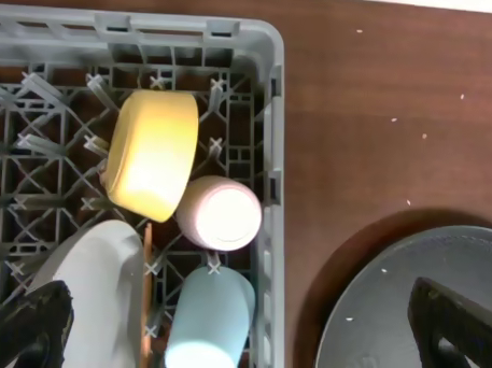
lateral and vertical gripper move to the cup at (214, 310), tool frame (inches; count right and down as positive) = (-0.9, 6.3)
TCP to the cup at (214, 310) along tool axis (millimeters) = 143
